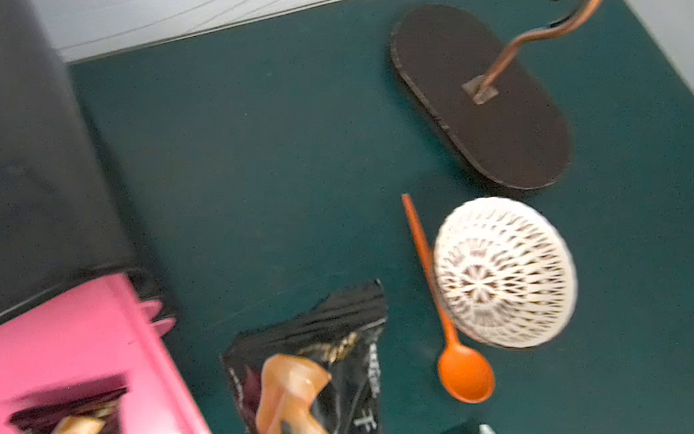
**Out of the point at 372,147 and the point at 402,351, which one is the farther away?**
The point at 372,147 is deeper.

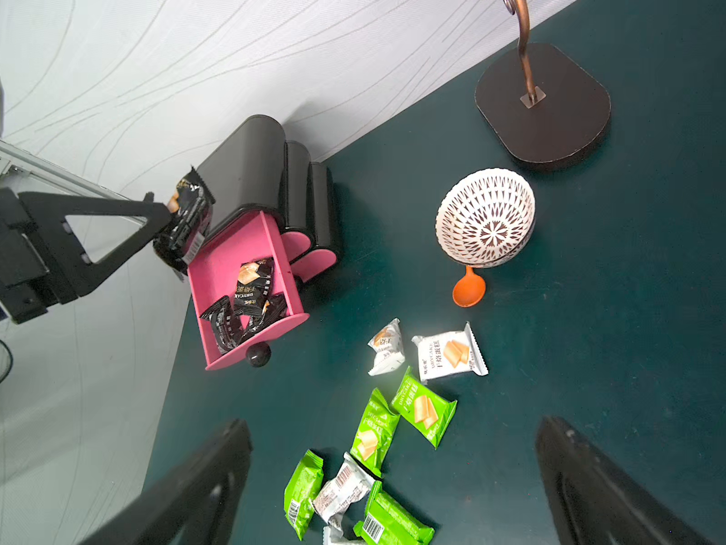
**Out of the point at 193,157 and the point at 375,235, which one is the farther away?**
The point at 193,157 is deeper.

